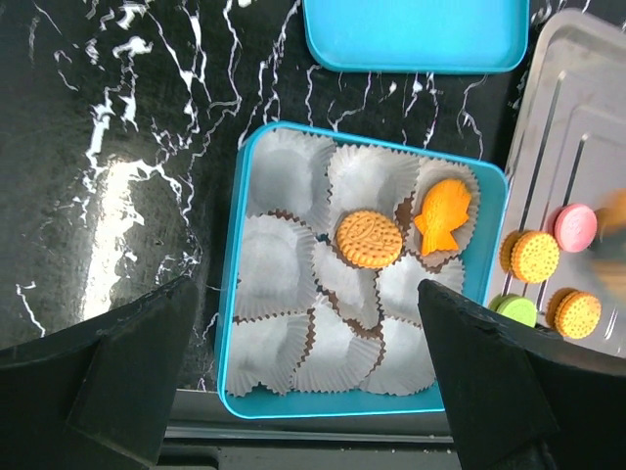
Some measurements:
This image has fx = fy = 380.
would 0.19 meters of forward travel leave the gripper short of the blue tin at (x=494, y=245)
Nope.
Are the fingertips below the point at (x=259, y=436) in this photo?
Nope.
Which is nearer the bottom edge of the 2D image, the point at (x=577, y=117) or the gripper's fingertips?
The gripper's fingertips.
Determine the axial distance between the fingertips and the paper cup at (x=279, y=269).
Roughly 0.073 meters.
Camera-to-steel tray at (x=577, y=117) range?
Roughly 0.344 meters.
